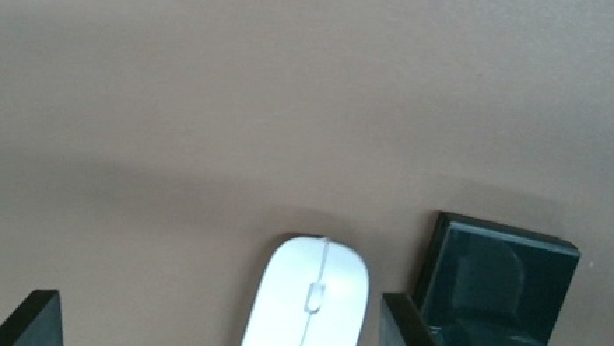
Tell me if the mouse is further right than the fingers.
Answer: yes
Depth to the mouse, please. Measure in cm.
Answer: Along the camera's viewing axis, the mouse is 27.8 centimetres out.
